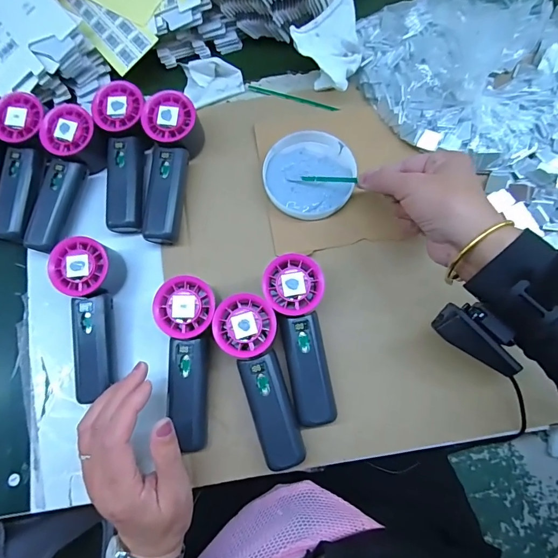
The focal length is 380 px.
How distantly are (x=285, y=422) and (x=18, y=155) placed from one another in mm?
394

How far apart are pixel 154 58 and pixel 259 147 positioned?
0.609 feet

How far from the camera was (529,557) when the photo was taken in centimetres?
94.8

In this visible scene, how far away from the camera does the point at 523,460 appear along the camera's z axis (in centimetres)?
101.1

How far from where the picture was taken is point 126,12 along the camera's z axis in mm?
458

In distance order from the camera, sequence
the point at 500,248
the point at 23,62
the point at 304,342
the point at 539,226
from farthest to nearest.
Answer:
the point at 23,62 → the point at 539,226 → the point at 304,342 → the point at 500,248

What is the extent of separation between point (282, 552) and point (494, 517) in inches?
34.90

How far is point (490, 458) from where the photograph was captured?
1.021 meters

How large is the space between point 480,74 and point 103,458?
48.6 cm

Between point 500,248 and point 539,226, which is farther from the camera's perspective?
point 539,226

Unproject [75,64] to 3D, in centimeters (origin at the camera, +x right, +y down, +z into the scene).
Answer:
(-24.3, -25.6, 45.3)

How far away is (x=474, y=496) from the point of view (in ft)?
3.236

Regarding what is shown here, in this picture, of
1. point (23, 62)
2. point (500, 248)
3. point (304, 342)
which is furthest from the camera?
point (23, 62)

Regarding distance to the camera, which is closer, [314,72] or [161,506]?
[161,506]

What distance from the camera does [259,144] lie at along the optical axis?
0.441m

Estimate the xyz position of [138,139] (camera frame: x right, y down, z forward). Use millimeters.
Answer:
(-155, -153, 417)

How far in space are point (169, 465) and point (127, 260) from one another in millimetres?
216

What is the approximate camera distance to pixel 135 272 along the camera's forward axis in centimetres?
41.2

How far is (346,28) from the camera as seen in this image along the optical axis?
0.428 meters

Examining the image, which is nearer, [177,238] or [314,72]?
[177,238]

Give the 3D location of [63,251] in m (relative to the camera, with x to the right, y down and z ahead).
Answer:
(-0.206, -0.027, 0.362)

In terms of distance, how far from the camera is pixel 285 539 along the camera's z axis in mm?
367

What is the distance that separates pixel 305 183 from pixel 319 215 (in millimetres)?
40
